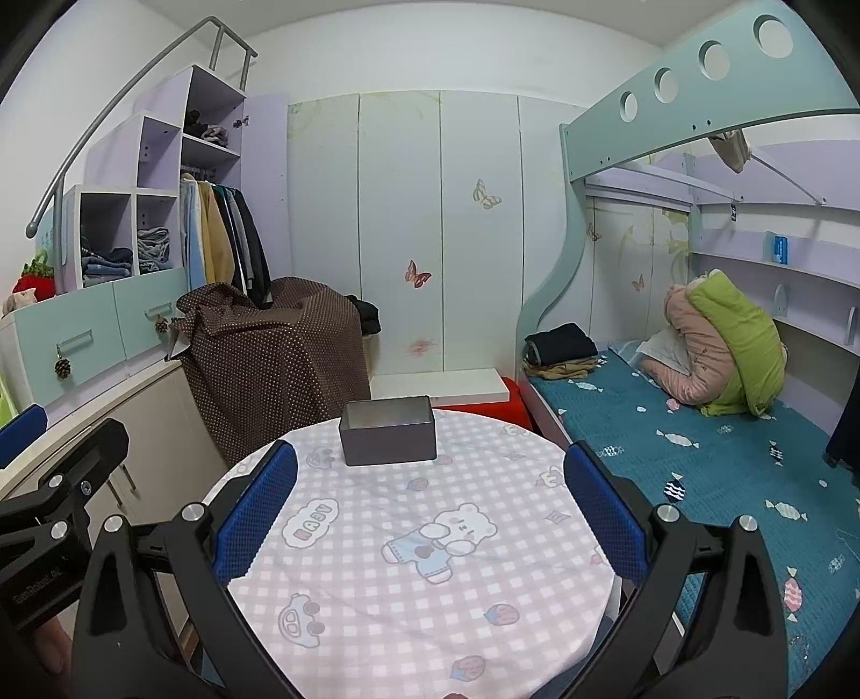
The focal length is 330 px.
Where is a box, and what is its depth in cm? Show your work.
Location: (392, 430)
Edge pixels: (340, 435), (434, 427)
Size in the image = √((434 − 340)² + (435 − 427)²) = 94 px
True size ≈ 13.9 cm
Distance from the camera = focal length × true size ÷ size in the image = 330 × 13.9 ÷ 94 = 48.8 cm
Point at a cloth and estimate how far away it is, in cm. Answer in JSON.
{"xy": [285, 367], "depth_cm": 85.6}
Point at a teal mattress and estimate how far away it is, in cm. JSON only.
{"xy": [661, 447], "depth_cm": 84.1}
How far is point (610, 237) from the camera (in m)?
1.493
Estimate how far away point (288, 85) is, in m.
1.206
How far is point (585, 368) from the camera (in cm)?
139.4
